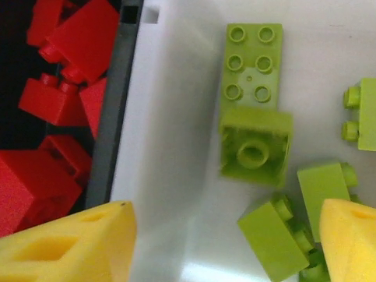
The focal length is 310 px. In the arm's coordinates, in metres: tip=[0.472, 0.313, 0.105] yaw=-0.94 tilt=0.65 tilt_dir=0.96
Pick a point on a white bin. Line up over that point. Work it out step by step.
White bin: pixel (164, 108)
Where the gripper would land: (256, 189)
Gap right in the picture ≈ -0.028 m
Gap up in the picture ≈ 0.036 m
Picture right, in the arm's axes = (cos(yaw), sin(yaw)) = (cos(-0.94), sin(-0.94)) = (0.590, -0.808)
Picture up, in the arm's axes = (-sin(yaw), cos(yaw)) = (0.808, 0.590)
Move = gap right × picture right + gap up × picture up = -0.028 × (0.590, -0.808) + 0.036 × (0.808, 0.590) = (0.013, 0.044) m
Target = tip + move = (0.472, 0.313) + (0.013, 0.044) = (0.485, 0.357) m
Distance to move = √(0.013² + 0.044²) = 0.046 m
Lined up already (within 0.02 m)? 0.046 ≥ 0.02, so no
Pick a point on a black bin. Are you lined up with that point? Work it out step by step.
Black bin: pixel (121, 108)
Where the gripper would land: (256, 189)
Gap right in the picture ≈ -0.041 m
Gap up in the picture ≈ 0.036 m
Picture right, in the arm's axes = (cos(yaw), sin(yaw)) = (cos(-0.94), sin(-0.94)) = (0.590, -0.808)
Picture up, in the arm's axes = (-sin(yaw), cos(yaw)) = (0.808, 0.590)
Move = gap right × picture right + gap up × picture up = -0.041 × (0.590, -0.808) + 0.036 × (0.808, 0.590) = (0.005, 0.054) m
Target = tip + move = (0.472, 0.313) + (0.005, 0.054) = (0.477, 0.367) m
Distance to move = √(0.005² + 0.054²) = 0.054 m
Lined up (within 0.02 m)? 0.054 ≥ 0.02, so no
